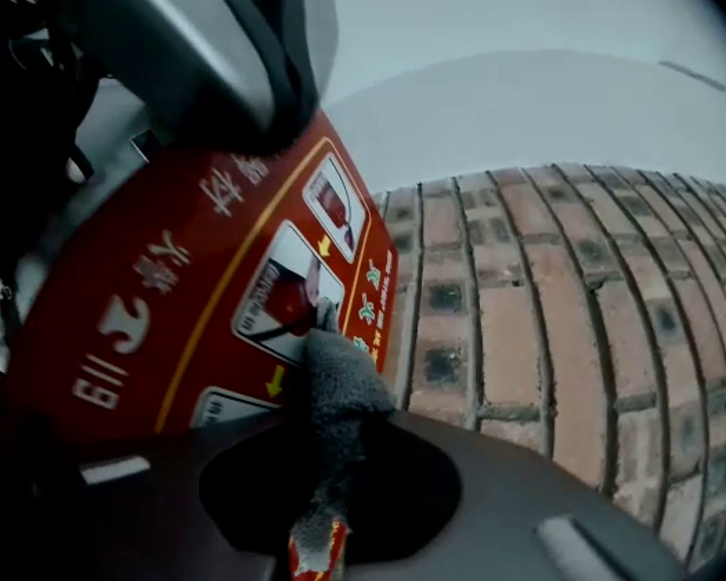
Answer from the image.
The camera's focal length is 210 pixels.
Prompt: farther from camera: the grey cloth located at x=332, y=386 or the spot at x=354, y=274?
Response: spot at x=354, y=274

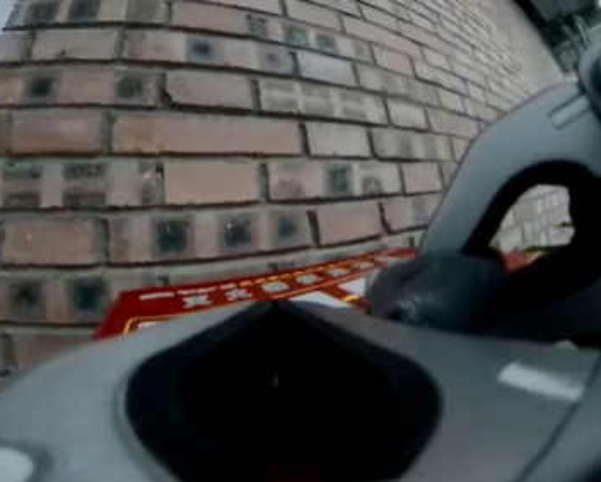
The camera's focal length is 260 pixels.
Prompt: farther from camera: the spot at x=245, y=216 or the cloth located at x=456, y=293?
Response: spot at x=245, y=216

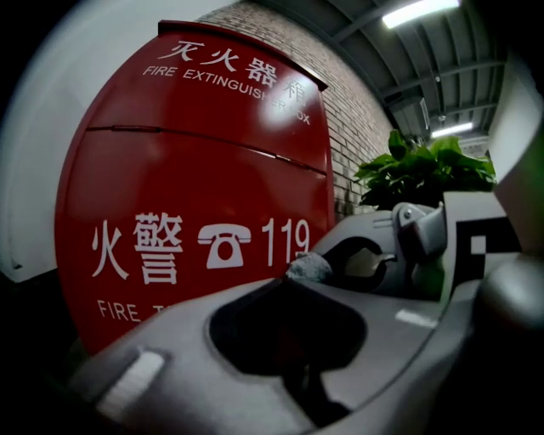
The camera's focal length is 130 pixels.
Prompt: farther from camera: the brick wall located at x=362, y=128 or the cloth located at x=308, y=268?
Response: brick wall

